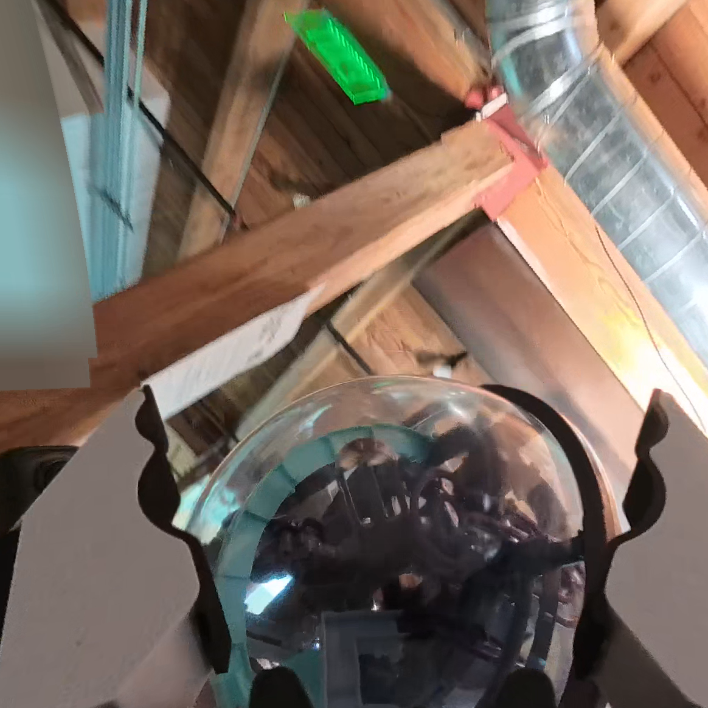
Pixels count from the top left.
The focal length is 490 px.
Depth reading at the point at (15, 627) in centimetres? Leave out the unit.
7
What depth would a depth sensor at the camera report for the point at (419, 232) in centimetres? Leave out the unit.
142
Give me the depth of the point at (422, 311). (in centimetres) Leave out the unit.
306
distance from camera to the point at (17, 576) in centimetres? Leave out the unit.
7
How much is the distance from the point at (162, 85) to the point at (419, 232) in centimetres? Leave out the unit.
282
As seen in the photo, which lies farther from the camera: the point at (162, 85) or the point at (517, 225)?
point at (162, 85)
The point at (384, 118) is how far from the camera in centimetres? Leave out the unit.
256
